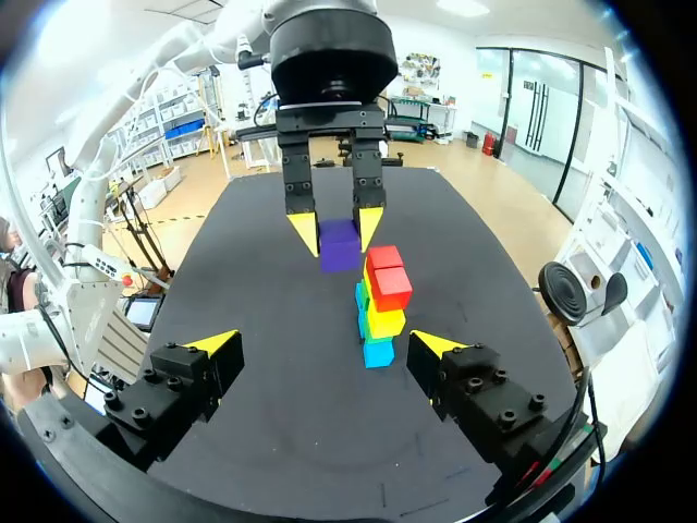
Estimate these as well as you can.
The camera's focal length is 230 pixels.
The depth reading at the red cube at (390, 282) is 204 millimeters.
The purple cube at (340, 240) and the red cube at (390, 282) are 67 millimeters apart.
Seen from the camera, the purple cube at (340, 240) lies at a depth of 173 millimeters.
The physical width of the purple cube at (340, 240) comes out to 30 millimeters.
